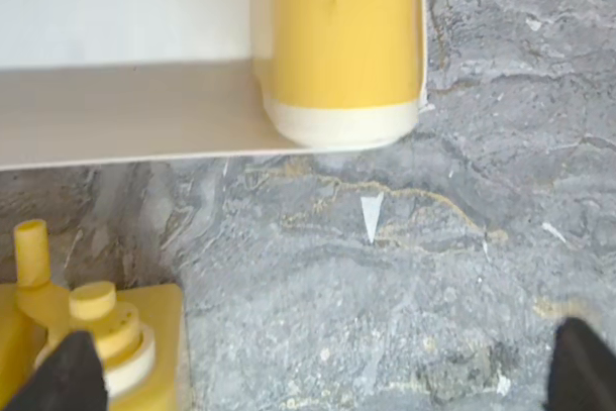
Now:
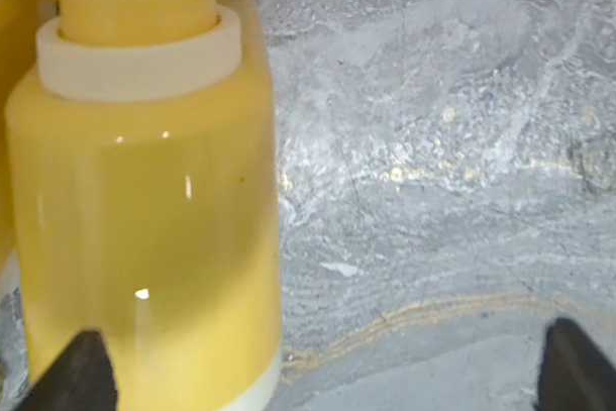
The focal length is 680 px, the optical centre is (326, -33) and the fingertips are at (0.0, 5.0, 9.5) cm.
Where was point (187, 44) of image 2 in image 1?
[119, 369]
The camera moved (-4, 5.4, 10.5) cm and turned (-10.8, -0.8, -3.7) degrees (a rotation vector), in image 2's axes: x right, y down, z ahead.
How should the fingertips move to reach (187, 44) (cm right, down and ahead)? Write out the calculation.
Match in image 1: (119, 369)
Lens distortion: small, but non-square pixels can throw off triangulation
Depth ~ 11.3 cm
Right of the camera = (x - centre x) * depth / focal length = (187 - 326) * 11.3 / 680 = -2.3 cm
Down from the camera = (y - centre y) * depth / focal length = (44 - (-33)) * 11.3 / 680 = 1.3 cm
Offset = (right, down, depth) - fingertips = (-2.3, 1.3, 11.3) - (0.0, 5.0, 9.5) = (-2.3, -3.7, 1.8) cm
Between the fingers? no
